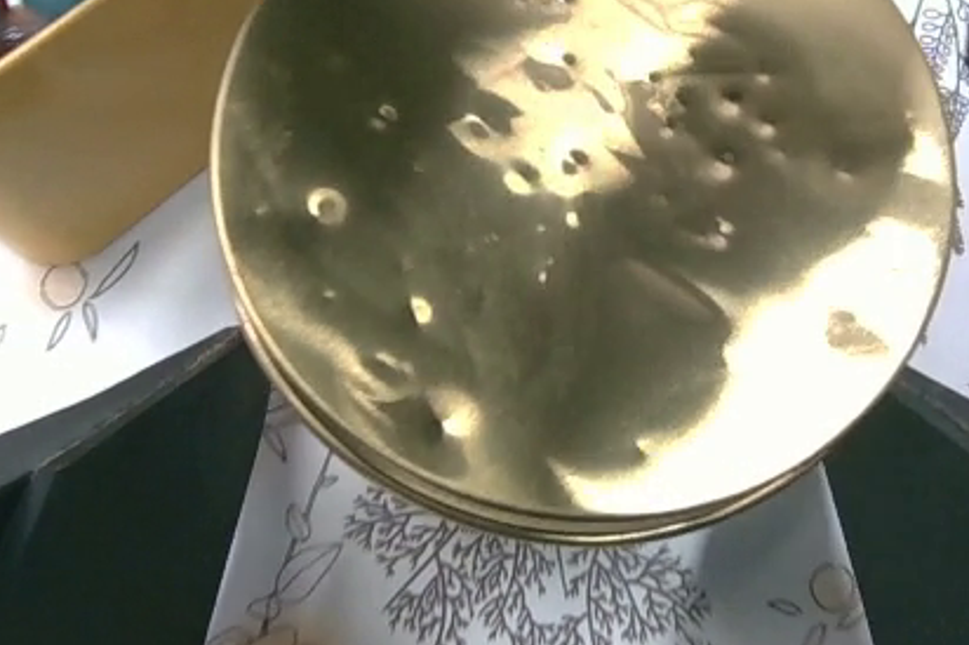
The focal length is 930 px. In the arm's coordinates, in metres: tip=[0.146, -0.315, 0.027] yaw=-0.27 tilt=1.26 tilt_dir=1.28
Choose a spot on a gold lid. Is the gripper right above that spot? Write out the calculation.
Gold lid: pixel (589, 189)
Where the gripper would land: (537, 350)
Gap right in the image ≈ 0.003 m
Gap up in the image ≈ 0.002 m
Image right, in the arm's axes = (cos(yaw), sin(yaw)) = (cos(-0.27), sin(-0.27)) = (0.964, -0.267)
Image up, in the arm's axes = (-sin(yaw), cos(yaw)) = (0.267, 0.964)
Move = gap right × image right + gap up × image up = 0.003 × (0.964, -0.267) + 0.002 × (0.267, 0.964) = (0.003, 0.001) m
Target = tip + move = (0.146, -0.315) + (0.003, 0.001) = (0.149, -0.314) m
Length of the move = √(0.003² + 0.001²) = 0.003 m
Lined up (within 0.02 m)? 0.003 < 0.02, so yes
